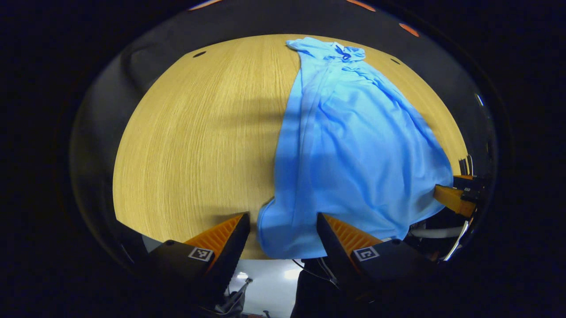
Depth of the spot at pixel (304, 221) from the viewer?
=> 14cm.
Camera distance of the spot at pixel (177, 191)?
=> 15cm.
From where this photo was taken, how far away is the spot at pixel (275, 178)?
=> 15cm.
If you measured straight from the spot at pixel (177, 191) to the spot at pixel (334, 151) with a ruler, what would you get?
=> 21cm.
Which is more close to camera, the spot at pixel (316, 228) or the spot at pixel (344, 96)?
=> The spot at pixel (316, 228).
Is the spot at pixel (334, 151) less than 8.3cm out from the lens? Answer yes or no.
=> No.
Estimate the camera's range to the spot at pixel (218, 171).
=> 16cm.
